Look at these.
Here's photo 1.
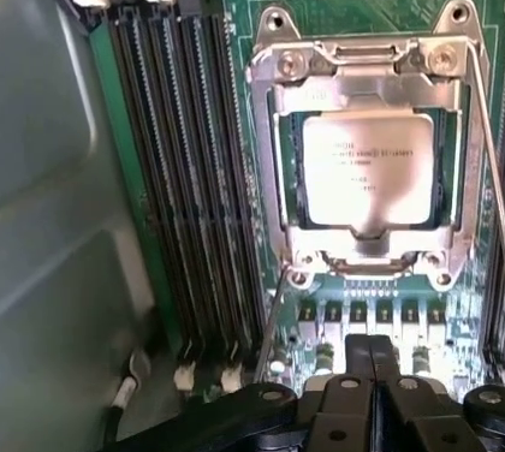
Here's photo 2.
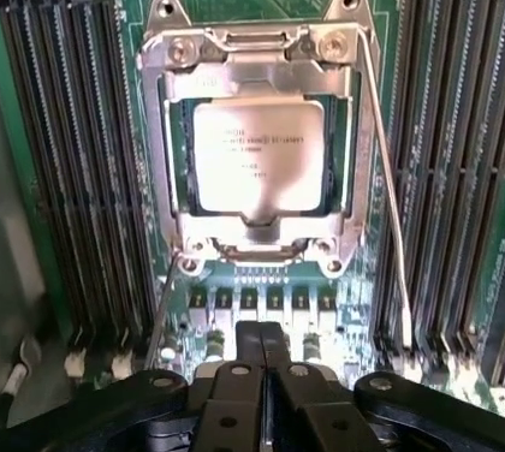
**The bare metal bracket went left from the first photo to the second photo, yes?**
yes

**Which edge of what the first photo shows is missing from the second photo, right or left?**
left

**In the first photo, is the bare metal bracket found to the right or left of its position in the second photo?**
right

